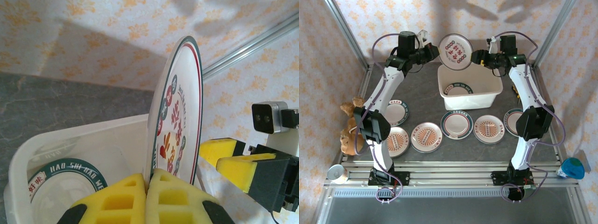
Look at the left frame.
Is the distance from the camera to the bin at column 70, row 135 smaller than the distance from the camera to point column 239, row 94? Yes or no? yes
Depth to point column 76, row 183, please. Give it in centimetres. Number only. 37.7
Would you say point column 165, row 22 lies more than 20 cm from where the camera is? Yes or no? yes
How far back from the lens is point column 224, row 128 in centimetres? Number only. 72.2
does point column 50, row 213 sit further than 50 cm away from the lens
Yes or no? no
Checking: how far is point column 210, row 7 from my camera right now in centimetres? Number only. 41.4
